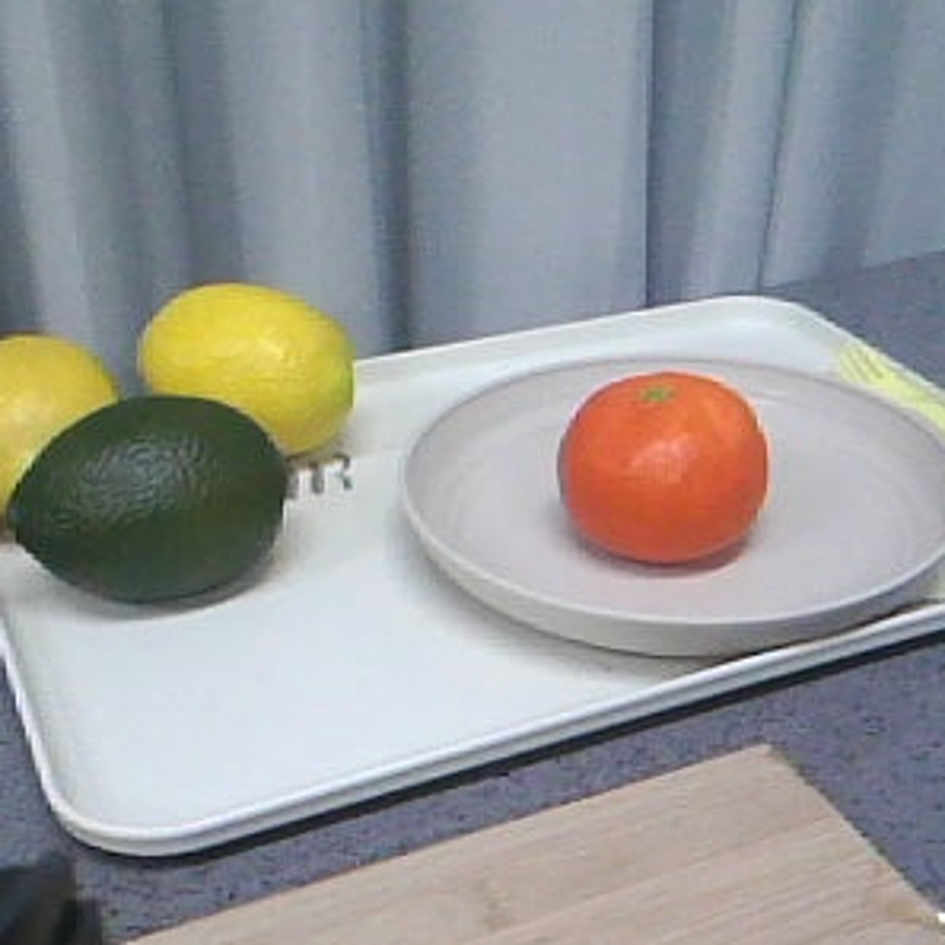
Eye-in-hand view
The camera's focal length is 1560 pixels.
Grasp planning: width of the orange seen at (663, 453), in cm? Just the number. 6.9
